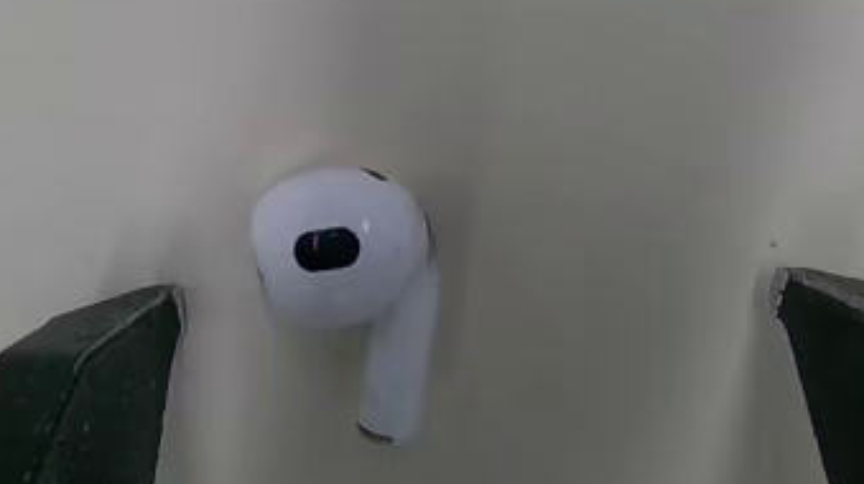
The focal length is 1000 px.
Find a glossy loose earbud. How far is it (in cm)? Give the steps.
Location: (340, 256)
Opposite edges: (292, 321), (440, 284)
Apparent size = √((440 − 292)² + (321 − 284)²) = 153 px
Actual size ≈ 1.6 cm
Distance from the camera = focal length × actual size / apparent size = 1000 × 1.6 / 153 = 10.5 cm
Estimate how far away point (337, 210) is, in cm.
9.7
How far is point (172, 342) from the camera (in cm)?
10.4
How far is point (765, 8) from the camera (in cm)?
9.8
